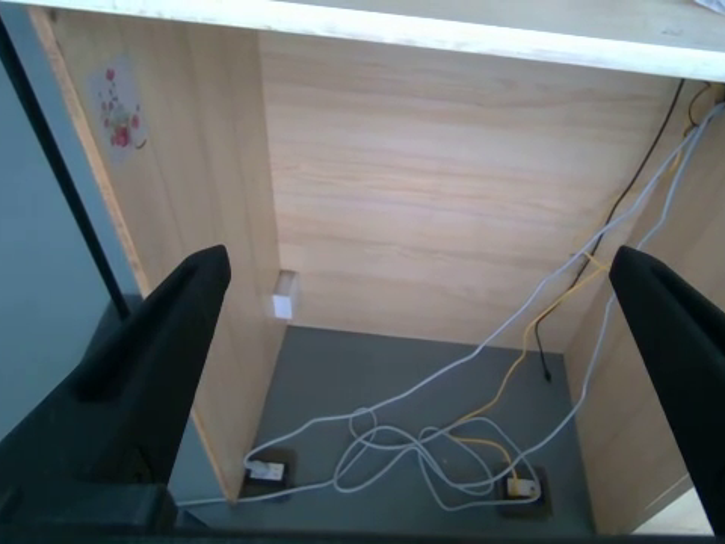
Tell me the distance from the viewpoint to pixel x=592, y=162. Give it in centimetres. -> Roughly 89.3 cm from the viewpoint.
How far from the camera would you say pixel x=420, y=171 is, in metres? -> I'd say 0.942 m.
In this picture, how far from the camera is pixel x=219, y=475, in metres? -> About 0.887 m.
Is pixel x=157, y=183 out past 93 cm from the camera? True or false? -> False.
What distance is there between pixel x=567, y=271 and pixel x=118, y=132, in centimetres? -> Approximately 90.6 cm.
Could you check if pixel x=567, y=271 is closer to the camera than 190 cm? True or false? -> True.
